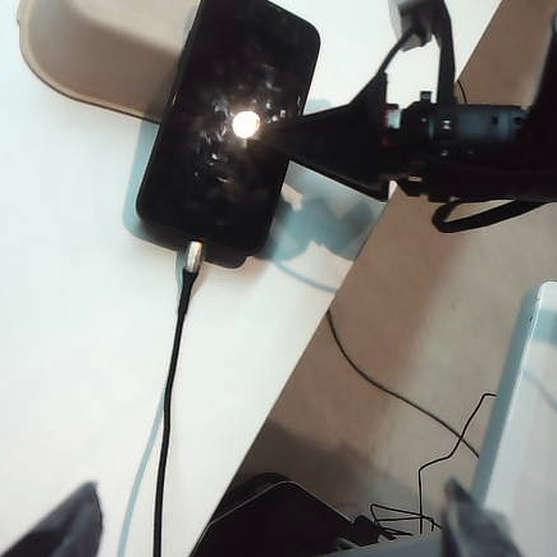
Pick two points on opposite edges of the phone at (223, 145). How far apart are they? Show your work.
Actual size ≈ 16.4 cm
Endpoints: (195, 238), (268, 2)
Apparent size = sqrt((268 - 195)^2 + (238 - 2)^2) = 247 px
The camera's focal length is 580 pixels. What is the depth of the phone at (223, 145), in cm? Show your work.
Distance from the camera = focal length * actual size / apparent size = 580 * 16.4 / 247 = 38.5 cm
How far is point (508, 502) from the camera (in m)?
0.425
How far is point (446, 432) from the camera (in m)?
1.397
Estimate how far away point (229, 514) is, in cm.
91.7
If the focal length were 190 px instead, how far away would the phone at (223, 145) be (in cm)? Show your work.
Distance from the camera = focal length * actual size / apparent size = 190 * 16.4 / 247 = 12.6 cm
